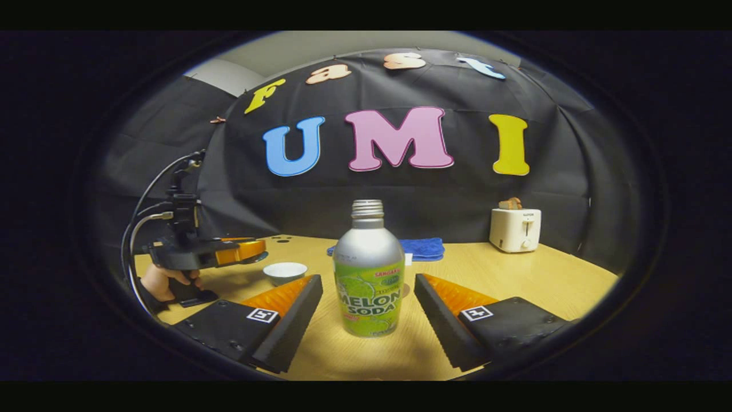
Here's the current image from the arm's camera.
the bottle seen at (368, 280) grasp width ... 5.7 cm
